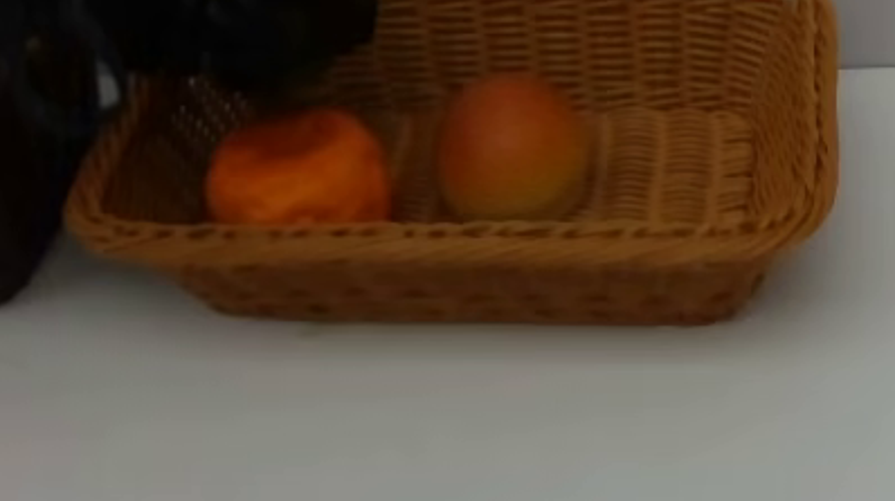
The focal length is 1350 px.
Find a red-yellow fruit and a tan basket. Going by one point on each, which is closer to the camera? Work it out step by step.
Red-yellow fruit: pixel (513, 147), depth ~ 55.4 cm
Tan basket: pixel (700, 68), depth ~ 62.8 cm
Compare the depths: 55.4 < 62.8
Closer to the camera: red-yellow fruit
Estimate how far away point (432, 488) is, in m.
0.504
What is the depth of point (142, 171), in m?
0.555
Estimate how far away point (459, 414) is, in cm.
53.0
